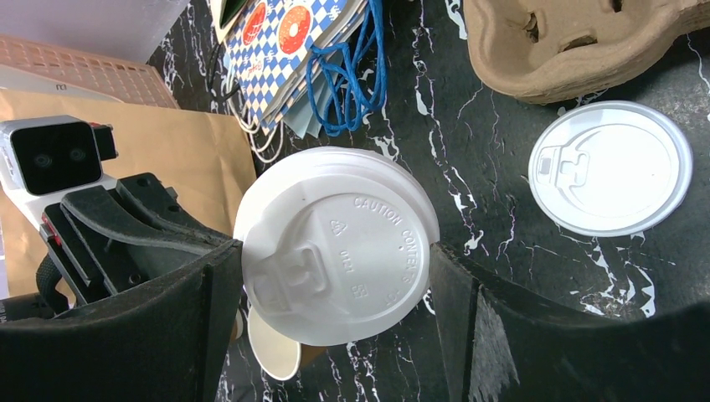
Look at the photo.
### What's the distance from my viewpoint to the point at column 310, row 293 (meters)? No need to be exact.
Approximately 0.15 m

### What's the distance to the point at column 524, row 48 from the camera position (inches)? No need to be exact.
Approximately 10 in

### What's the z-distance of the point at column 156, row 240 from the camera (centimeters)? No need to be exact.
Approximately 18 cm

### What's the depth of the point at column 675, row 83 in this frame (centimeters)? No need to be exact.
Approximately 23 cm

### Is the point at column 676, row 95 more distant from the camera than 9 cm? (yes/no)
Yes

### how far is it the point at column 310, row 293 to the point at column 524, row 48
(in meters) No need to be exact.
Approximately 0.22 m

